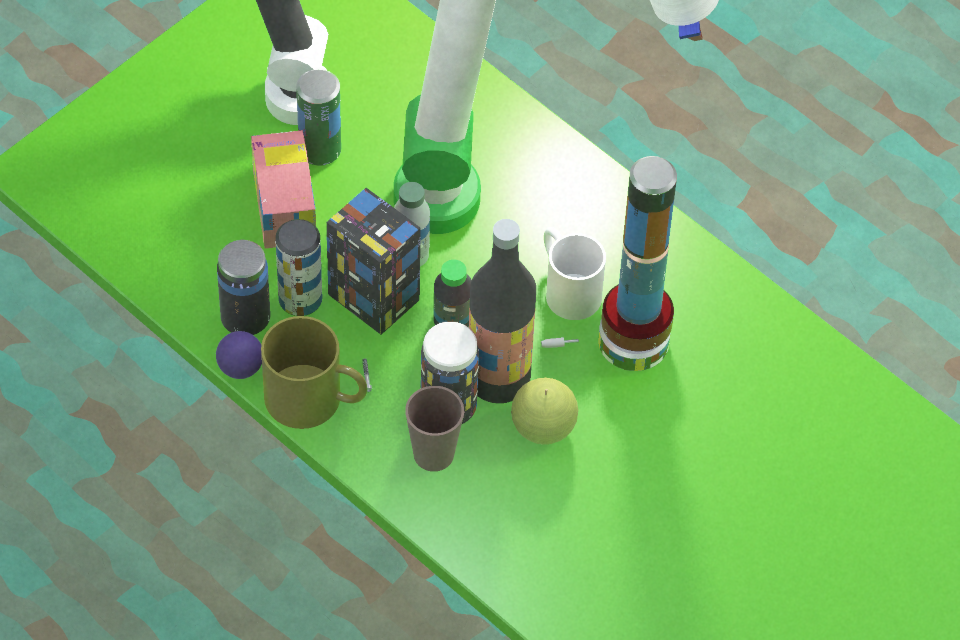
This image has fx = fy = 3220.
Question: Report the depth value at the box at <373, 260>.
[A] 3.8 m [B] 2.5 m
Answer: [A] 3.8 m

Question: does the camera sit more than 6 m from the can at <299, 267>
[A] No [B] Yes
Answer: [A] No

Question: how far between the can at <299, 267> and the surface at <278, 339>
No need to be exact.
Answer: 0.1 m

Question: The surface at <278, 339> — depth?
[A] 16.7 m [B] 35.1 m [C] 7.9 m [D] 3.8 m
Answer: [D] 3.8 m

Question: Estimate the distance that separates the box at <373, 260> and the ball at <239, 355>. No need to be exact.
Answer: 0.2 m

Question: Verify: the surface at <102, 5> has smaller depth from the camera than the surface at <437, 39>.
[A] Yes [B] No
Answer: [B] No

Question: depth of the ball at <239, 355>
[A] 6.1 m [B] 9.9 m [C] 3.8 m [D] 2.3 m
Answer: [C] 3.8 m

